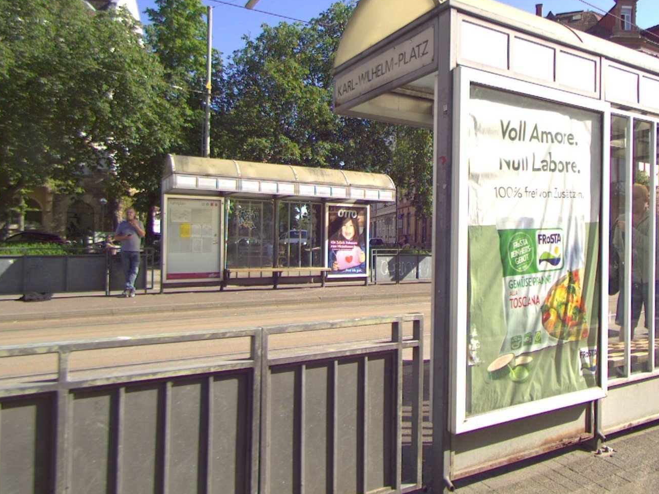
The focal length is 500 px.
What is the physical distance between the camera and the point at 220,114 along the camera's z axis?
1021 inches

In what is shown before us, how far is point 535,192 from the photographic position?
2.85 meters

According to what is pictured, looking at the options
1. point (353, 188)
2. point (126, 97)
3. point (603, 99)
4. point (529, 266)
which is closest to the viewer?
point (529, 266)

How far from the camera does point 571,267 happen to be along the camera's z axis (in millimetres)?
3043

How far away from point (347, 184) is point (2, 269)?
23.1 ft

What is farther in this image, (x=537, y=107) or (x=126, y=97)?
(x=126, y=97)

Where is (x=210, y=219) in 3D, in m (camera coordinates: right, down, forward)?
(-2.68, -0.63, 11.73)

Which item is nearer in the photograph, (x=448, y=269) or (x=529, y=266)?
(x=448, y=269)

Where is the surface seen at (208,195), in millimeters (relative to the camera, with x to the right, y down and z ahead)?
(-2709, -1143, 11617)

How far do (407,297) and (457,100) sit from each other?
9.33m

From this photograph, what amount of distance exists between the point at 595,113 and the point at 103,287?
10182mm

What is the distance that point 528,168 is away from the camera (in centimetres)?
285

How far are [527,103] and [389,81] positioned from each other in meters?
0.84

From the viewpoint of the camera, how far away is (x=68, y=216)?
43723mm

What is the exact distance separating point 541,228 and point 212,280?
32.2 feet

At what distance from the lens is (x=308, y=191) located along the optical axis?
11384 millimetres

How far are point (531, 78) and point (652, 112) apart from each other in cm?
132

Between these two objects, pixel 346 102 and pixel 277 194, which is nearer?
pixel 346 102

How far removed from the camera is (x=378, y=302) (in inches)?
431

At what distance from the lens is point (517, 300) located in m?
2.81

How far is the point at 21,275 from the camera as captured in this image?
33.6 feet

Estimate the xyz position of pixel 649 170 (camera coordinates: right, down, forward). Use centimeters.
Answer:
(236, -54, 348)

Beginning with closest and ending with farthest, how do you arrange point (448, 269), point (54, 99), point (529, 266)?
point (448, 269)
point (529, 266)
point (54, 99)
